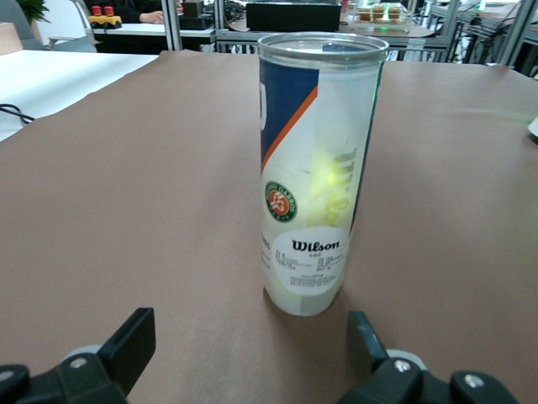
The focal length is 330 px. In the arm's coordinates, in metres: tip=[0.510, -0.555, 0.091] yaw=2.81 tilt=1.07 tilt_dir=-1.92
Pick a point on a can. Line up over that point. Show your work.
Can: pixel (320, 77)
Spot straight below the gripper: below the picture
Gap right in the picture ≈ 0.036 m
Gap up in the picture ≈ 0.068 m
Picture right, in the arm's axes = (cos(yaw), sin(yaw)) = (cos(2.81), sin(2.81)) = (-0.946, 0.326)
Picture up, in the arm's axes = (-sin(yaw), cos(yaw)) = (-0.326, -0.946)
Move = gap right × picture right + gap up × picture up = 0.036 × (-0.946, 0.326) + 0.068 × (-0.326, -0.946) = (-0.056, -0.053) m
Goal = tip + move = (0.510, -0.555) + (-0.056, -0.053) = (0.454, -0.608) m
Length of the move = √((-0.056)² + (-0.053)²) = 0.077 m
Lined up to begin with (within 0.02 m)? 0.077 ≥ 0.02, so no
